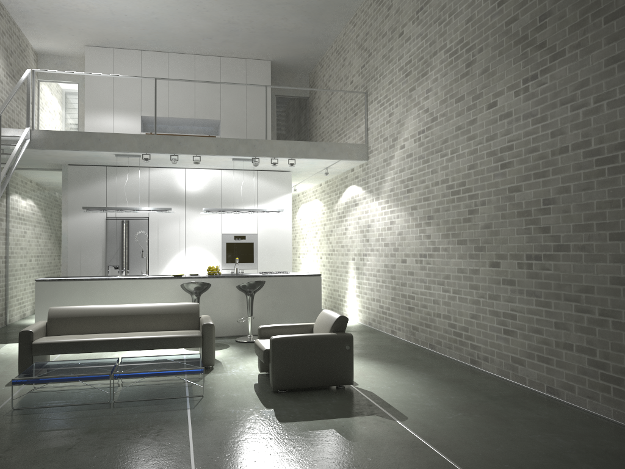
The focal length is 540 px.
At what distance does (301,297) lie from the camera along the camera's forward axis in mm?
9000

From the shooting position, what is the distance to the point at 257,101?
1301cm

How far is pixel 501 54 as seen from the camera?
5.78 meters

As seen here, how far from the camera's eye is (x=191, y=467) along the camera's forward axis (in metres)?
3.43

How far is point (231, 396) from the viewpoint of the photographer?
514 centimetres

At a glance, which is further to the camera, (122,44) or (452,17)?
(122,44)

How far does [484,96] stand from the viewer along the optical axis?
6.10 metres

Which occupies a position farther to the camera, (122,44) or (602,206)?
(122,44)

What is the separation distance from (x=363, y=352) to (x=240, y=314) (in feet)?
7.75

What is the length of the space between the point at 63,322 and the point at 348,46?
755 centimetres

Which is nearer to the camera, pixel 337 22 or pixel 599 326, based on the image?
pixel 599 326

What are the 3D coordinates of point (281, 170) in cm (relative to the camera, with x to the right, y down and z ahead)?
(-62, -129, 1087)

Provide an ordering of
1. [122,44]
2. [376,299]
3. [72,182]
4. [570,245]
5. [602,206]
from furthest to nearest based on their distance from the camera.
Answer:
1. [122,44]
2. [72,182]
3. [376,299]
4. [570,245]
5. [602,206]

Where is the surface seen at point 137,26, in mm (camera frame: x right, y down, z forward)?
(-3589, -4266, 11110)

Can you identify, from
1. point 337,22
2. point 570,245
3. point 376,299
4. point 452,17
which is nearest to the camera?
point 570,245

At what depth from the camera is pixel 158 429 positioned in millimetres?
4194

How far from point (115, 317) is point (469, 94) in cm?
506

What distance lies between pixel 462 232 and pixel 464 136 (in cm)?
116

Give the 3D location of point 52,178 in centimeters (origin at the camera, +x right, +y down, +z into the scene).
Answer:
(-504, -109, 1049)

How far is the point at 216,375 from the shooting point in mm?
6007

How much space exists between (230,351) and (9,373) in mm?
2649

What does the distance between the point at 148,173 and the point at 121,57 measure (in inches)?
145

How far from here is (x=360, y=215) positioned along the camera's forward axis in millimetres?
10212
